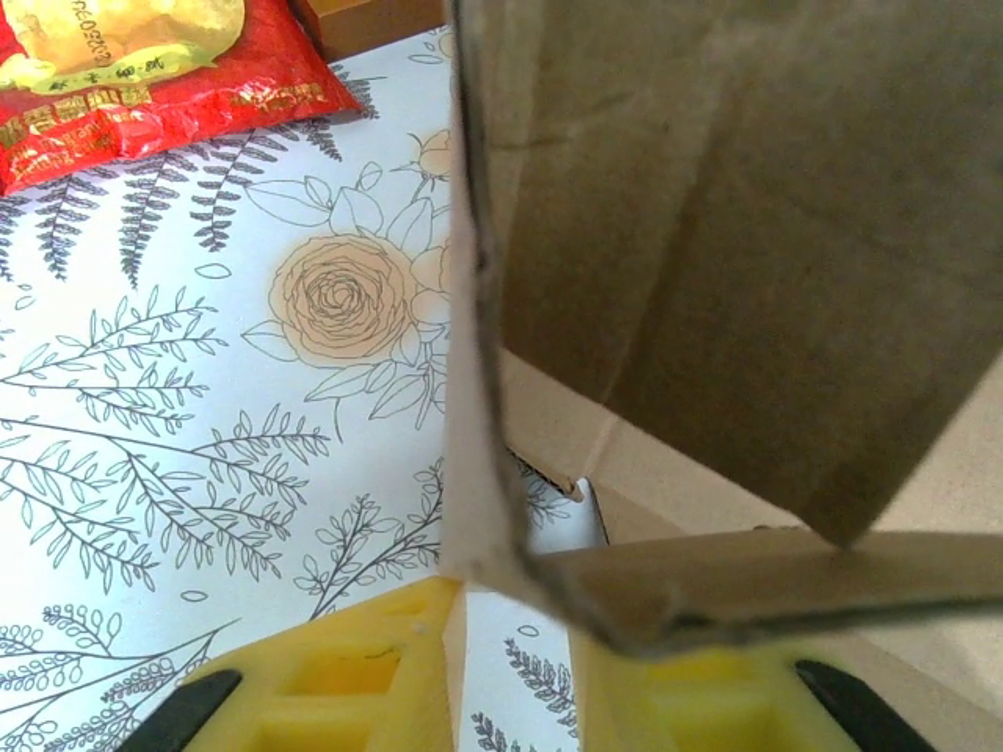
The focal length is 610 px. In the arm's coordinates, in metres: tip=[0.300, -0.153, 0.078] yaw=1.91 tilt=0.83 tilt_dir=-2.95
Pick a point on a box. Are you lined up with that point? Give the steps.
Box: at (342, 27)
Where the gripper would land, going straight down: (476, 604)
Offset right in the picture ≈ -0.046 m
Offset up in the picture ≈ 0.165 m
Picture right, in the arm's axes = (cos(yaw), sin(yaw)) = (cos(1.91), sin(1.91)) = (-0.333, 0.943)
Picture up, in the arm's axes = (-sin(yaw), cos(yaw)) = (-0.943, -0.333)
Move = offset right · picture right + offset up · picture up = -0.046 · (-0.333, 0.943) + 0.165 · (-0.943, -0.333) = (-0.140, -0.098) m
New position = tip + move = (0.300, -0.153) + (-0.140, -0.098) = (0.160, -0.251) m
Length of the move = √((-0.140)² + (-0.098)²) = 0.171 m
Lined up (within 0.02 m)? 0.171 ≥ 0.02, so no
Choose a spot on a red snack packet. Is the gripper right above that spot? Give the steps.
Red snack packet: at (204, 69)
Where the gripper would land, going straight down: (476, 604)
Offset right in the picture ≈ -0.080 m
Offset up in the picture ≈ 0.138 m
Picture right, in the arm's axes = (cos(yaw), sin(yaw)) = (cos(1.91), sin(1.91)) = (-0.333, 0.943)
Picture up, in the arm's axes = (-sin(yaw), cos(yaw)) = (-0.943, -0.333)
Move = offset right · picture right + offset up · picture up = -0.080 · (-0.333, 0.943) + 0.138 · (-0.943, -0.333) = (-0.103, -0.121) m
New position = tip + move = (0.300, -0.153) + (-0.103, -0.121) = (0.197, -0.274) m
Length of the move = √((-0.103)² + (-0.121)²) = 0.159 m
Lined up (within 0.02 m)? 0.159 ≥ 0.02, so no
